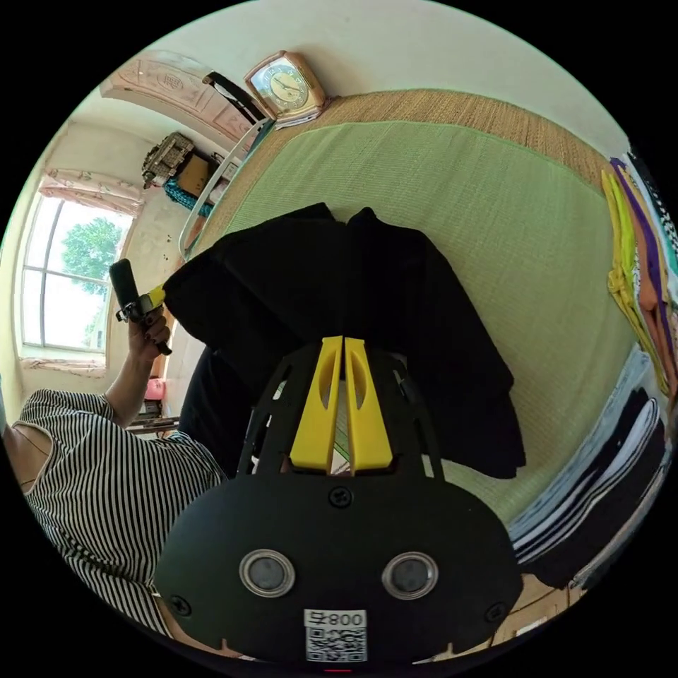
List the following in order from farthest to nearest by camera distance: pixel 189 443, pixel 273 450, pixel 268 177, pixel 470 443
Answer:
pixel 268 177 → pixel 189 443 → pixel 470 443 → pixel 273 450

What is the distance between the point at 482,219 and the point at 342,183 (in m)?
0.30

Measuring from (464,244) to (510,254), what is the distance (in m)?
0.07

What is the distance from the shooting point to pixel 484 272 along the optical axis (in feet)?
0.75

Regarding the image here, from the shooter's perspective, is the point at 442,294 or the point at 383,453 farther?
the point at 442,294

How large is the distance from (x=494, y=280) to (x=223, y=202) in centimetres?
103.8

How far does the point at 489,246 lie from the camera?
0.22 metres

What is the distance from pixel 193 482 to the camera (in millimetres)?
260

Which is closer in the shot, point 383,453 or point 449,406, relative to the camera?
point 383,453

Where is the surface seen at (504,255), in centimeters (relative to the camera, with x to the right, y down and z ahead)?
(23.4, -13.1, 21.1)

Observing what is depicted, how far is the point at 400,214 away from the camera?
0.29 meters

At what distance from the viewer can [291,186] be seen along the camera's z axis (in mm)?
430

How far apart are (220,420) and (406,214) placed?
0.59 metres

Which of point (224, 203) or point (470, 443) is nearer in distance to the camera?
point (470, 443)

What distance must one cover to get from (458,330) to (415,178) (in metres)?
0.30

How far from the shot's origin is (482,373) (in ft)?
0.69

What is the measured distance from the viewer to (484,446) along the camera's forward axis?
197 millimetres

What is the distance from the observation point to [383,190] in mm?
304

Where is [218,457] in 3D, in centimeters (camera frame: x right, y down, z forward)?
(-28.7, 25.7, 36.0)

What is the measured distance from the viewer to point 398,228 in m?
0.27

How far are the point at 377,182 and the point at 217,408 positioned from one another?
0.62 meters

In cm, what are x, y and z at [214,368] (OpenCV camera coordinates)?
(-33.2, 5.8, 44.7)

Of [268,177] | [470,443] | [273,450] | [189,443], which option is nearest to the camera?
[273,450]
